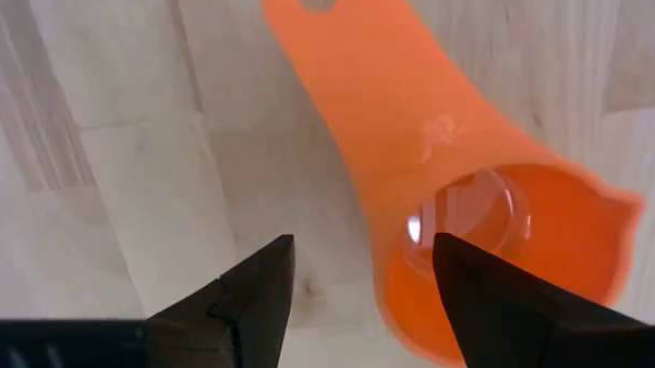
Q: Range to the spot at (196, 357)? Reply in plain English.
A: Depth: 4.5 cm.
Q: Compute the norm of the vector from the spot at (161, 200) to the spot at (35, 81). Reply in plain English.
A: Somewhere around 5.8 cm.
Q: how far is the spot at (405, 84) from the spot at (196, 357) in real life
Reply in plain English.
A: Just about 10.1 cm.
